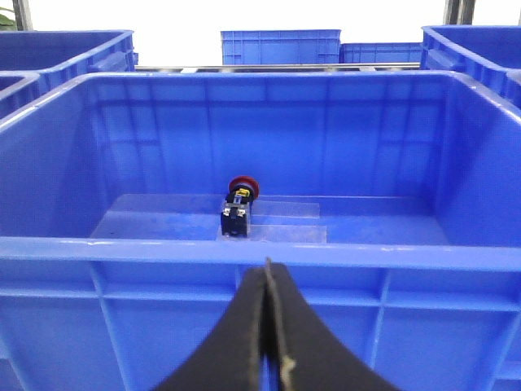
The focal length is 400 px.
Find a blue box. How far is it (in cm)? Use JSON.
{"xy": [281, 46], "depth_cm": 144.4}
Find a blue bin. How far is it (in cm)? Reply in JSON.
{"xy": [387, 205], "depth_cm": 50.3}
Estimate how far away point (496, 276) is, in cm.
18.3
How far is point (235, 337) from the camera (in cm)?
7.7
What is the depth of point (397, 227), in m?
0.465
